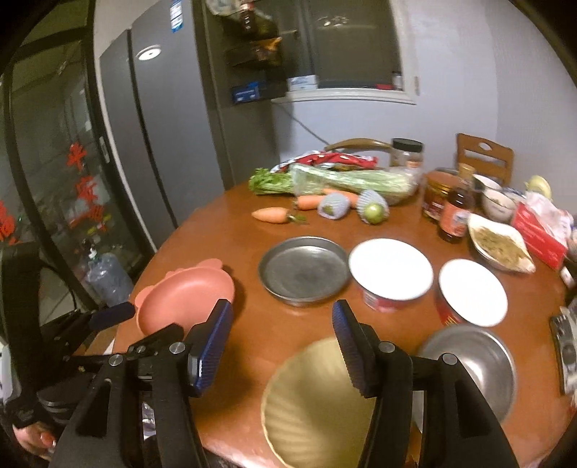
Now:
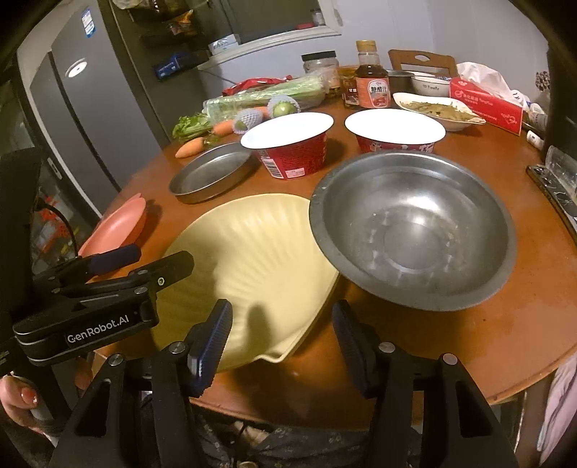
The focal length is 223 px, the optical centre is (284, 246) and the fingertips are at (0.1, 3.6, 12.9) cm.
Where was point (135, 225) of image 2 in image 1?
[217, 304]
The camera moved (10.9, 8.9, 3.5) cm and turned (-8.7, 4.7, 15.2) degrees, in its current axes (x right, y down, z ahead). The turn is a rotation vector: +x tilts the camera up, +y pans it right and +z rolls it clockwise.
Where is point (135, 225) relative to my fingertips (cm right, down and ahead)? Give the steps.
Same point in image 1: (217, 304)
Lens distortion: too large to triangulate
Depth by eye ≈ 23.4 cm
Right of the camera ≈ -18.7 cm
Down from the camera ≈ -2.6 cm
Offset = (right, down, depth) - fingertips = (-18.7, -2.6, 23.4) - (0.1, 3.6, 12.9) = (-18.8, -6.2, 10.5) cm
If I closed now, would that point be between the fingertips? no
